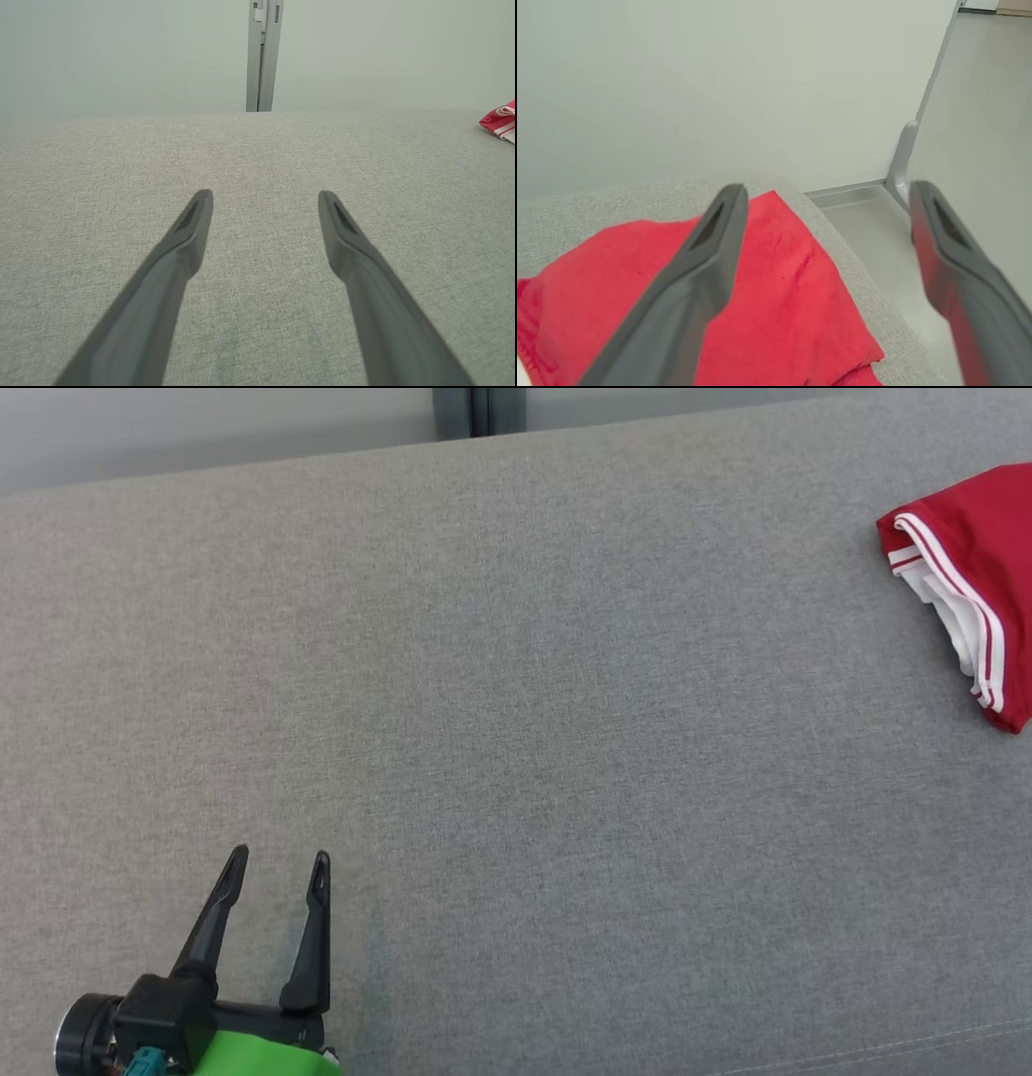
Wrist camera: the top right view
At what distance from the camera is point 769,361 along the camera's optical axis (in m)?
0.256

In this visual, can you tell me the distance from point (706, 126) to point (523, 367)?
543 mm

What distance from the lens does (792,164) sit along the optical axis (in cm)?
86.1

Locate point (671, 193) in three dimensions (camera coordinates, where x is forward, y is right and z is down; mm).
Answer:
(423, -103, 0)

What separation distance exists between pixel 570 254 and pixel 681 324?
216mm

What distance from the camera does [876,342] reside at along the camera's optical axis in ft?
0.961

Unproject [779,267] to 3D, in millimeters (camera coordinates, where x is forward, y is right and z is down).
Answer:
(300, 4, 53)

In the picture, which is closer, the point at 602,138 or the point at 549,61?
the point at 549,61

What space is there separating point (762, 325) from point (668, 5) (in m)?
0.488

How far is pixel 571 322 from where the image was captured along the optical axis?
0.750ft

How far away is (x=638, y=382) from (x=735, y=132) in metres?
0.705

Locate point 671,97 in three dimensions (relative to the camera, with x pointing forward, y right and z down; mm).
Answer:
(668, -166, -155)

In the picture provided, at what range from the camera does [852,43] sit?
726 millimetres

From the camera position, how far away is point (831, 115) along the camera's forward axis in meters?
0.818

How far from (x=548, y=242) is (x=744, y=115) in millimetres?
449

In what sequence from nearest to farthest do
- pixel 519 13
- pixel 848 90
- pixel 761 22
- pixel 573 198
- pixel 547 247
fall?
pixel 547 247 → pixel 573 198 → pixel 519 13 → pixel 761 22 → pixel 848 90

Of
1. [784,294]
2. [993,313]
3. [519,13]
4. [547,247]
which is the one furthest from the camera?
[519,13]

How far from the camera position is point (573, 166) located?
2.228 feet

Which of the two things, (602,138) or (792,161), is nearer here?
(602,138)

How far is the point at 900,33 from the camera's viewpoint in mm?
753

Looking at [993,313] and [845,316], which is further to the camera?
[845,316]

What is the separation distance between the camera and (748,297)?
285mm

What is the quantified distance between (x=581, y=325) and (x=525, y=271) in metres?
0.129
